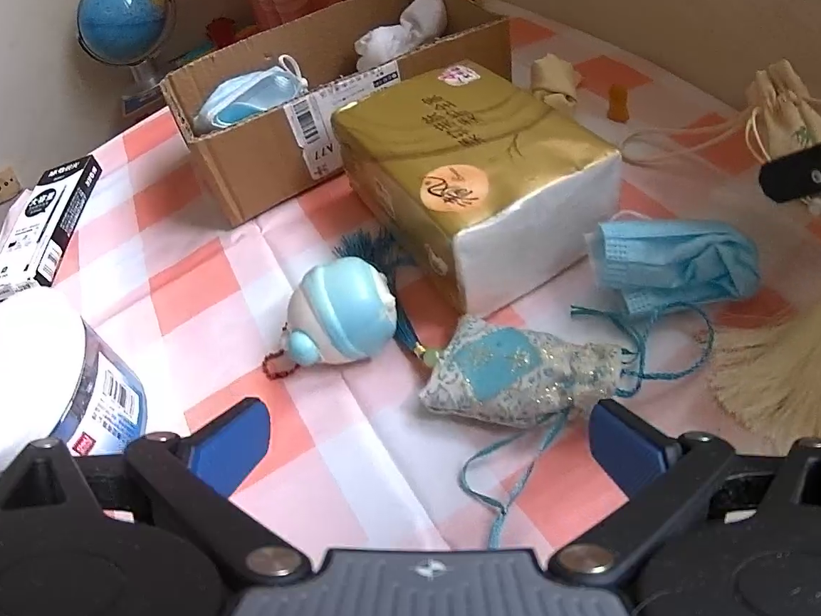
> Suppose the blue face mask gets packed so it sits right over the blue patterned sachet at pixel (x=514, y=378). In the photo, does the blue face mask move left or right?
left
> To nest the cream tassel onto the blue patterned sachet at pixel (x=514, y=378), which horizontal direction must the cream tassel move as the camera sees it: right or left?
left
